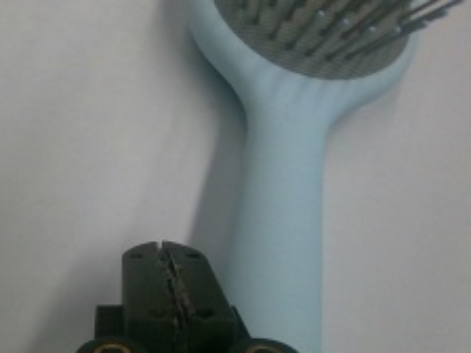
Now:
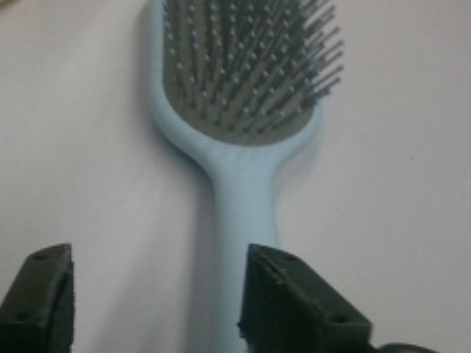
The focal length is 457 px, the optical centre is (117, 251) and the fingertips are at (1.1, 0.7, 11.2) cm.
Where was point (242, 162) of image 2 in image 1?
[299, 98]
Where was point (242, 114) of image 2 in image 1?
[310, 27]
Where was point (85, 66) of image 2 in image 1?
out of view
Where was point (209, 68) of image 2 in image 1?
out of view
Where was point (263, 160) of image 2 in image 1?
[327, 100]
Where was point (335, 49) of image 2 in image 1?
out of view
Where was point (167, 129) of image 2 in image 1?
[203, 36]
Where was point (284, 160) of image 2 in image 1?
[356, 105]
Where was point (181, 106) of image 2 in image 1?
[229, 4]
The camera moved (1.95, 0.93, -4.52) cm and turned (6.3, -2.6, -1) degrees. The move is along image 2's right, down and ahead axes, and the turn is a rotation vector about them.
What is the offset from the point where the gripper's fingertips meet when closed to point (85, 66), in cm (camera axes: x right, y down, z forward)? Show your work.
Match in image 1: out of view, so can't triangulate
Depth by eye ≈ 21.1 cm
Right of the camera = (x − centre x) × depth ÷ focal length = (85 − 117) × 21.1 ÷ 457 = -1.5 cm
Down from the camera = (y − centre y) × depth ÷ focal length = (66 − 251) × 21.1 ÷ 457 = -8.5 cm
Offset = (right, down, depth) − fingertips = (-1.5, -8.5, 21.1) − (1.1, 0.7, 11.2) = (-2.6, -9.2, 9.9) cm
Would the fingertips close on that exact spot? no
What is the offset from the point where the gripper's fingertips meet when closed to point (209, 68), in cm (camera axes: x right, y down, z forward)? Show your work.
Match in image 1: out of view, so can't triangulate
Depth by eye ≈ 18.7 cm
Right of the camera = (x − centre x) × depth ÷ focal length = (209 − 117) × 18.7 ÷ 457 = 3.8 cm
Down from the camera = (y − centre y) × depth ÷ focal length = (68 − 251) × 18.7 ÷ 457 = -7.5 cm
Offset = (right, down, depth) − fingertips = (3.8, -7.5, 18.7) − (1.1, 0.7, 11.2) = (2.7, -8.2, 7.5) cm
Would the fingertips close on that exact spot? no
